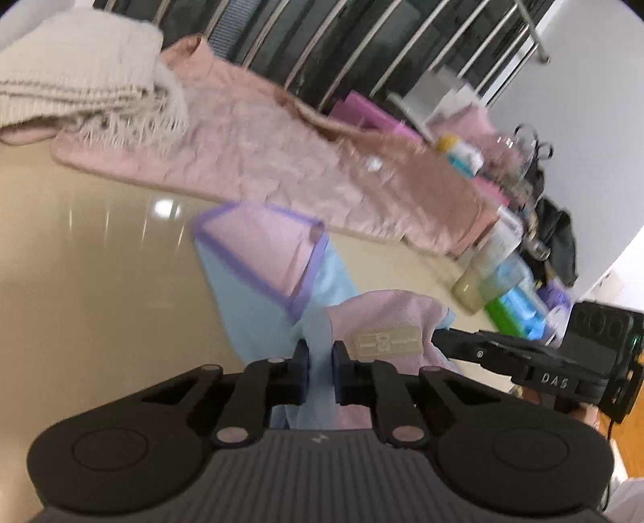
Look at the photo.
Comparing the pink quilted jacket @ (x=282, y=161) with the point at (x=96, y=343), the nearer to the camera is the point at (x=96, y=343).
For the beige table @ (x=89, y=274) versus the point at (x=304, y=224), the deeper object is the point at (x=304, y=224).
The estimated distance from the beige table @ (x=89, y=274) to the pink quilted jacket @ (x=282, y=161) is 34.0 centimetres.
